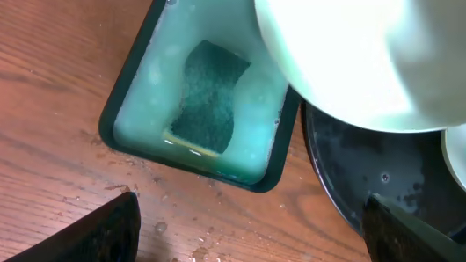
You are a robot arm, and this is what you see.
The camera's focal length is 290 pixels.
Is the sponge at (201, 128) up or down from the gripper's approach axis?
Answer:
down
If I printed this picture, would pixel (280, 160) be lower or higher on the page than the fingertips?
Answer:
Higher.
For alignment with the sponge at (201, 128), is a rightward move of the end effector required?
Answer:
No.
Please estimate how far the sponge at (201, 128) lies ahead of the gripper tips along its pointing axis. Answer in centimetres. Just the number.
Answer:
20.5
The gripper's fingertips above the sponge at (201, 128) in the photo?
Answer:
No.
